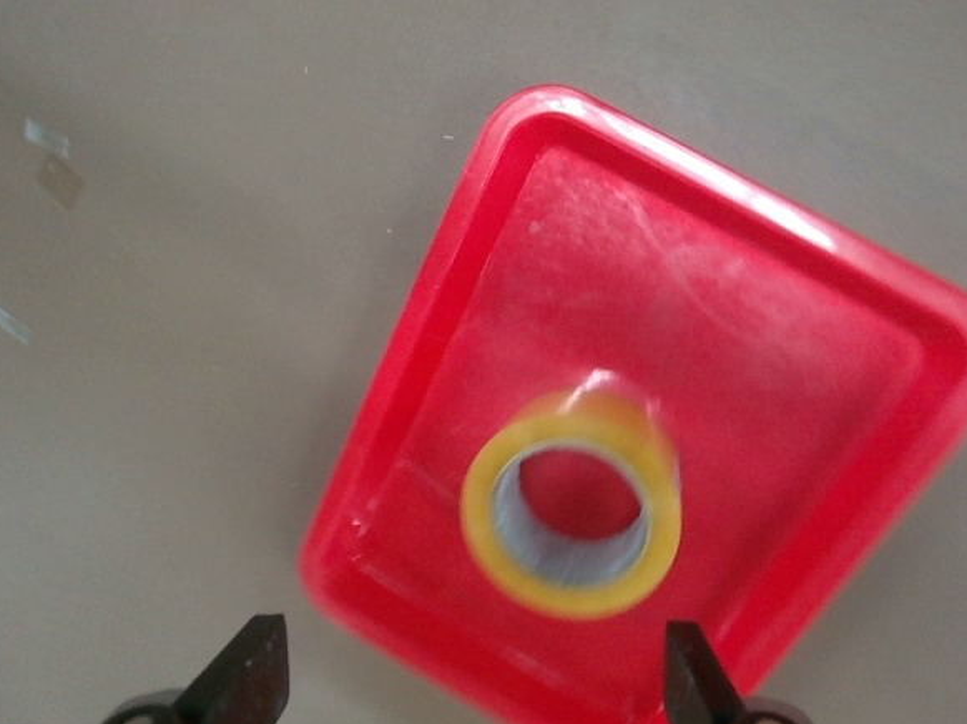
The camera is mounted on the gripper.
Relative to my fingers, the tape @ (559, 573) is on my right.
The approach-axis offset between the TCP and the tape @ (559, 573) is 0.181 m.
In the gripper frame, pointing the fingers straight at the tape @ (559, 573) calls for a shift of 0.031 m right and 0.055 m down.
